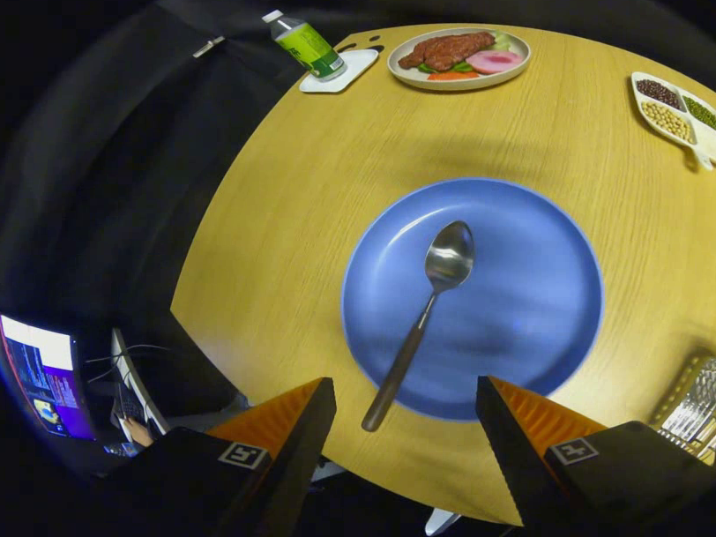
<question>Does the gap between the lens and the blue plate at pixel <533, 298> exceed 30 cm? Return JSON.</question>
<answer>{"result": false}</answer>
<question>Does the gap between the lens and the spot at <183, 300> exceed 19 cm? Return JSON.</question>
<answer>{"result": true}</answer>
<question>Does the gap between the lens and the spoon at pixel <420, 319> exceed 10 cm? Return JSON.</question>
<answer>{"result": true}</answer>
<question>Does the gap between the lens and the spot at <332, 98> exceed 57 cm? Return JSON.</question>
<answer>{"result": false}</answer>
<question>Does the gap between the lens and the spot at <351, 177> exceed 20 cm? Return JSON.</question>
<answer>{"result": true}</answer>
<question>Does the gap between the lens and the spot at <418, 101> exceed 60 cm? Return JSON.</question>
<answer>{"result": false}</answer>
